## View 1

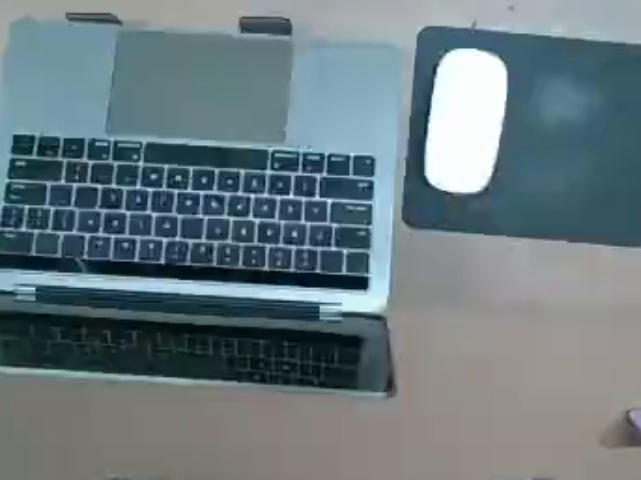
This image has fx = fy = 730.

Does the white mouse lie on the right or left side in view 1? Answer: Right.
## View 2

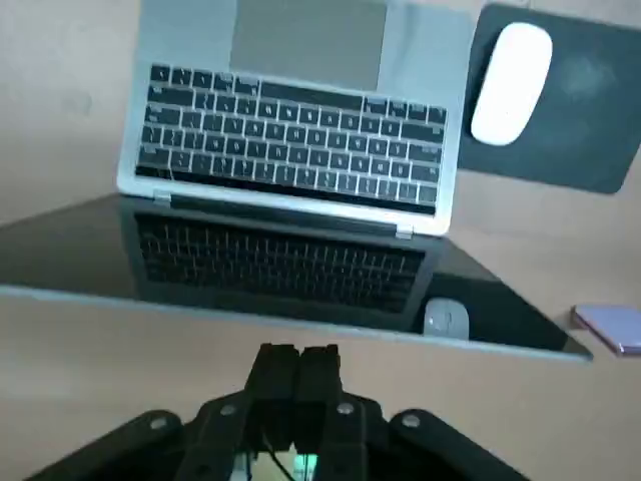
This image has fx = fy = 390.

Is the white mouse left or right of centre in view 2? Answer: Right.
